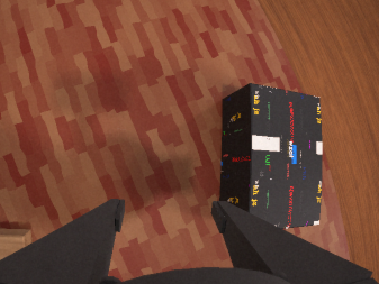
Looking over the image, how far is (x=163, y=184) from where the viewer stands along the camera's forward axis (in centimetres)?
22.3

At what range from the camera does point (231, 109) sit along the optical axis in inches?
8.99

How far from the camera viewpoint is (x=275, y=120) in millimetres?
203

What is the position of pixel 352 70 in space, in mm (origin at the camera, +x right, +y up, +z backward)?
(911, 384, -1314)

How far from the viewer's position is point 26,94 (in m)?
0.193

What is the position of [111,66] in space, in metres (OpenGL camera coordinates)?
(-0.064, 0.063, -0.219)

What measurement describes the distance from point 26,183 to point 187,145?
0.136 meters

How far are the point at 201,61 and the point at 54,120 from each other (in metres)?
0.139

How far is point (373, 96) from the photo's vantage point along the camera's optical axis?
53.58 inches

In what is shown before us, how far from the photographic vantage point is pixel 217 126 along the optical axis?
0.243m

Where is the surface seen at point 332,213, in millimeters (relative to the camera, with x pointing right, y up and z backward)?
(165, -81, -280)

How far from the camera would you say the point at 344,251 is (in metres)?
0.285

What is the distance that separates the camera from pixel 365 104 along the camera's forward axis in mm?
1318

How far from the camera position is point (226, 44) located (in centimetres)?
25.7

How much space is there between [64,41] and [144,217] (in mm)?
163
